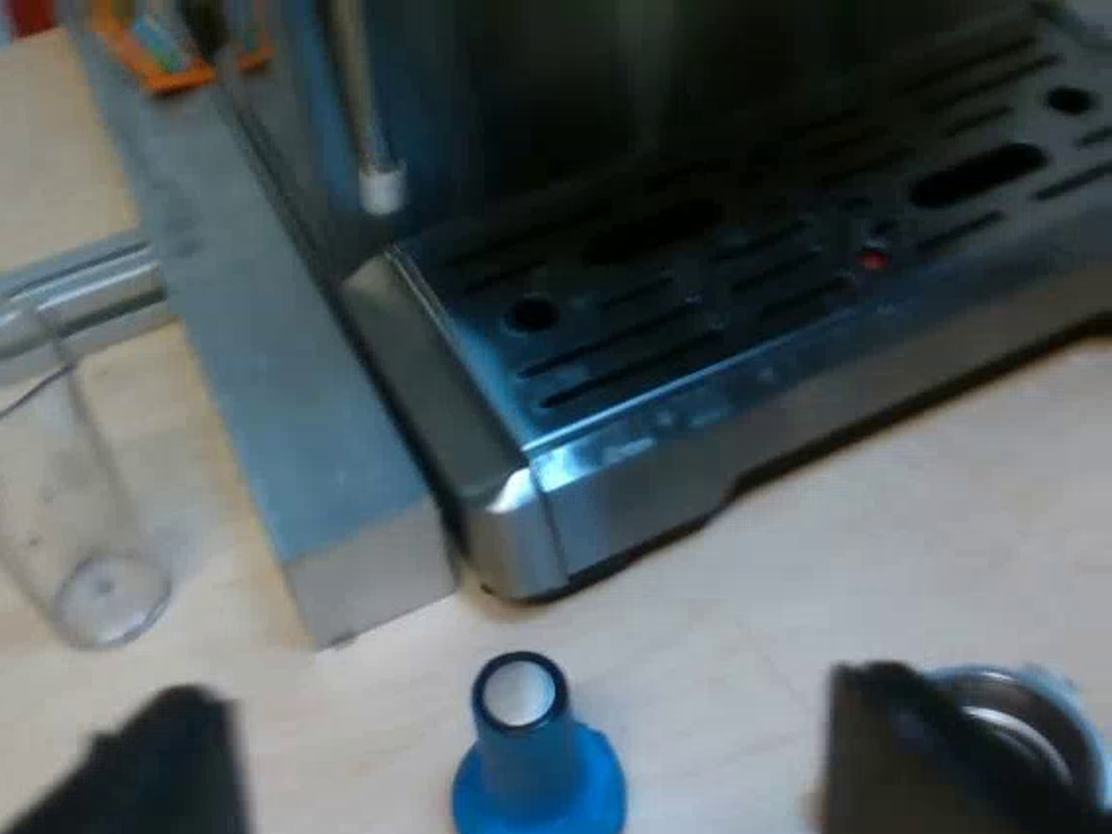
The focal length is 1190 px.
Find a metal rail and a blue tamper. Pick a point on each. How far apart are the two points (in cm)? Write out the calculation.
Metal rail: pixel (75, 285), depth ≈ 48.5 cm
Blue tamper: pixel (536, 774), depth ≈ 30.4 cm
Gap across the image ≈ 24.0 cm
Depth gap = 48.5 − 30.4 = 18.1 cm
Total distance = √(gap across the image² + depth gap²) = √(24.0² + 18.1²) = 30.1 cm
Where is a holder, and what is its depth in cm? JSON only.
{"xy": [1030, 723], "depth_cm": 32.2}
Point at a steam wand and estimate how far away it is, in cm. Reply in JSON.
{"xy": [361, 120], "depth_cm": 38.9}
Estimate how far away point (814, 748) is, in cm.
35.2
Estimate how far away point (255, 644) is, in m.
0.398
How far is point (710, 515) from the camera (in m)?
0.411
